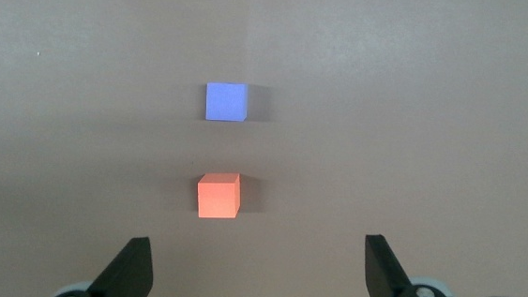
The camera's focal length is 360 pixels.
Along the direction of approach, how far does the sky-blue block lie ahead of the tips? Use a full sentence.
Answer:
For the fingertips to be even with the sky-blue block, the arm must advance 42.6cm.
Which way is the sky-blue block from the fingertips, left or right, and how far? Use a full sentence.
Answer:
Relative to the jaws, the side-to-side position of the sky-blue block is 7.7cm to the left.
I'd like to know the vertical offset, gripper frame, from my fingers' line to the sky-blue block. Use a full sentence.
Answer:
In the gripper frame, the vertical correction needed to align with the sky-blue block is 2.9cm up.
